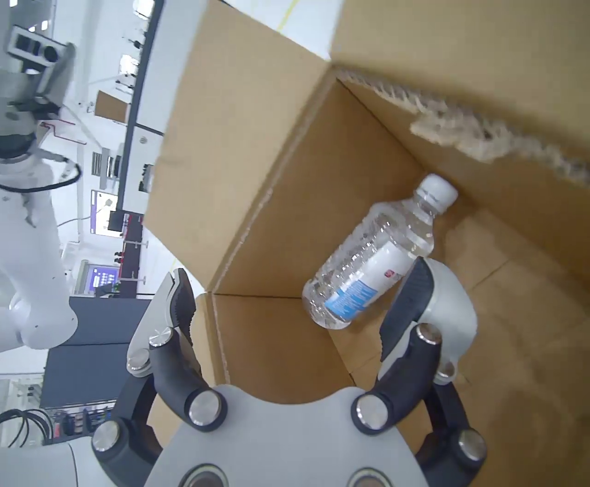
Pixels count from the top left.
(1) What distance separates the spot at pixel (533, 326) from the box at (258, 138)?
Solution: Around 25.6 centimeters.
(2) how far away is the box at (258, 138) from the camera in this shot
Solution: Around 17.8 centimeters.
(3) closer one? the spot at pixel (76, 242) / the spot at pixel (349, 382)
Solution: The spot at pixel (349, 382).
(4) Compute the depth of the spot at pixel (185, 211) in camera coordinates.
Solution: Around 23.8 centimeters.
